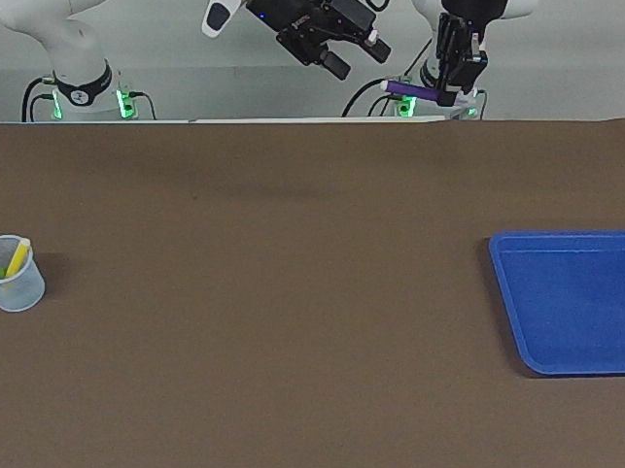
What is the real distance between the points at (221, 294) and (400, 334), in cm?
30.5
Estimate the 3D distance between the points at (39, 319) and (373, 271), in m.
0.566
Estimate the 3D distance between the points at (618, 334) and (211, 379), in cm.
66.3
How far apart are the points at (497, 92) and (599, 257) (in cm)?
112.7
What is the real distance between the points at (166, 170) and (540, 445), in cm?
79.8
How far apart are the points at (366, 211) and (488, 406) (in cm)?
40.2
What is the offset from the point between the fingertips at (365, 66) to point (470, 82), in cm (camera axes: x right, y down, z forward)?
12.2, 2.9, -3.4
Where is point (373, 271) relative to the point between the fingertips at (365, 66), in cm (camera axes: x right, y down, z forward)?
5.8, 27.7, 28.3
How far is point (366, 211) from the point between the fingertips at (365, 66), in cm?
40.0
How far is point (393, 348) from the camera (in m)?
0.956
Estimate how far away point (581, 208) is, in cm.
112.9
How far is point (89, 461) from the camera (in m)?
0.847
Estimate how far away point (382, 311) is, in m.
0.994
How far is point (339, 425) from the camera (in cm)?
88.1
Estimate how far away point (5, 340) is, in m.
0.950
